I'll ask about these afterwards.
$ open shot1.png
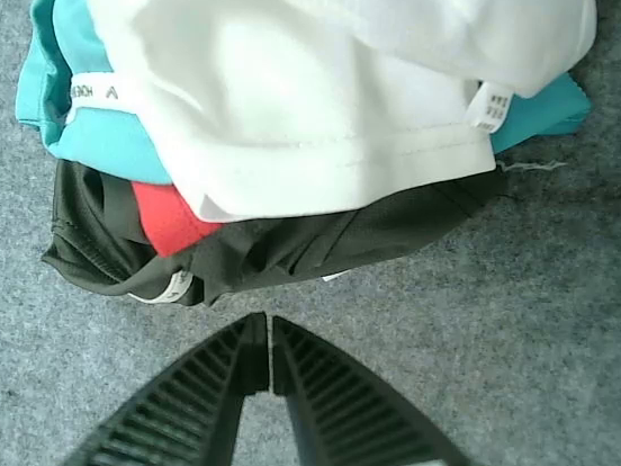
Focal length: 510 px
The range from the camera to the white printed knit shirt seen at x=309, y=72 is 4.6 inches.
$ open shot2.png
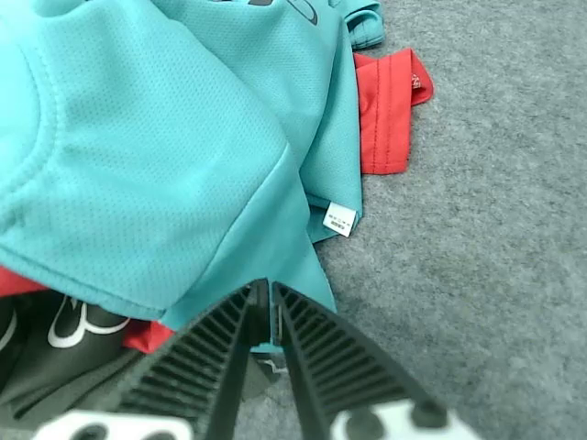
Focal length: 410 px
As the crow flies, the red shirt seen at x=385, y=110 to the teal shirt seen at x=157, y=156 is 5.2 inches.
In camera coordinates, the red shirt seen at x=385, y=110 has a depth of 8.3 inches.
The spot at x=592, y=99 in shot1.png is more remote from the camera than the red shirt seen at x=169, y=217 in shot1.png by 2.9 inches.
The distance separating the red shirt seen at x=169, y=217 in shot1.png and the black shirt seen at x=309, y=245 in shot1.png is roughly 3.4 inches.
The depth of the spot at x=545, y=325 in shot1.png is 8.1 inches.
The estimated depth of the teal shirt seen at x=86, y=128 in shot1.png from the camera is 6.3 inches.
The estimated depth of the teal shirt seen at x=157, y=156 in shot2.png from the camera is 4.6 inches.
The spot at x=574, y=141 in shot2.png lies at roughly 9.4 inches from the camera.
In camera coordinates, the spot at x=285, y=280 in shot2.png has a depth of 6.3 inches.
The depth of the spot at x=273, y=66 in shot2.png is 7.1 inches.
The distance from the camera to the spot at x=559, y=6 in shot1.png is 5.2 inches.
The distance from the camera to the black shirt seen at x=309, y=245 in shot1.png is 8.1 inches.
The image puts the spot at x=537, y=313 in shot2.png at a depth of 7.7 inches.
